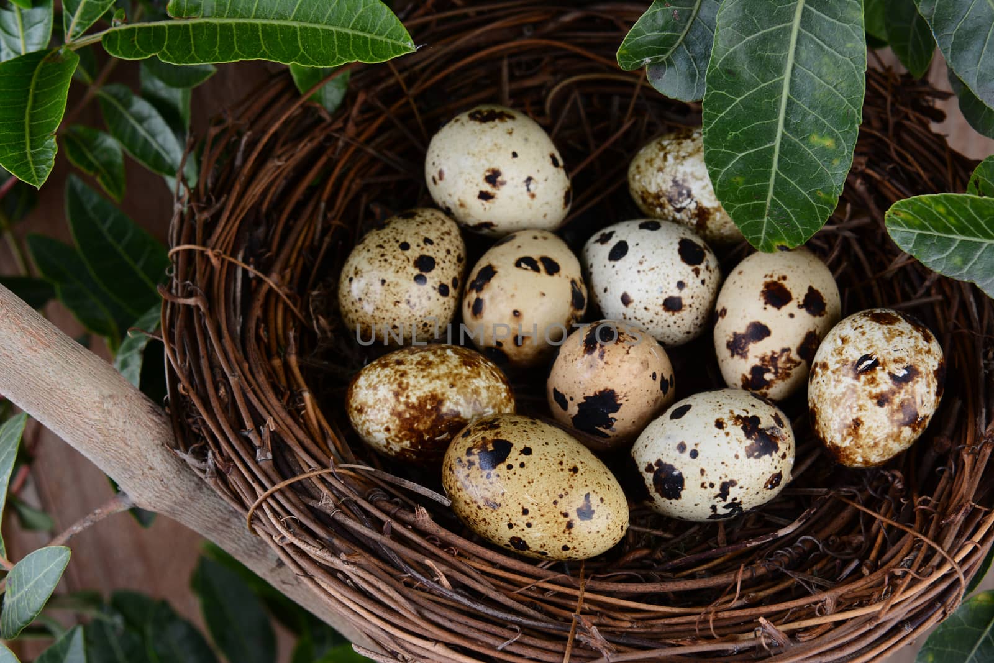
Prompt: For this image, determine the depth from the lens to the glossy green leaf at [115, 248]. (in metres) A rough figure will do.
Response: 0.22 metres

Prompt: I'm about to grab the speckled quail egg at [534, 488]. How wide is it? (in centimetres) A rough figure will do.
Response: 2 centimetres

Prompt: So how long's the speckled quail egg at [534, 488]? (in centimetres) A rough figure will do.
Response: 3 centimetres

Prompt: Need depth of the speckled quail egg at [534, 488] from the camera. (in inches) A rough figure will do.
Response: 7 inches

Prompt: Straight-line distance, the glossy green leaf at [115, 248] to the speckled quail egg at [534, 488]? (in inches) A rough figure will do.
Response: 4 inches

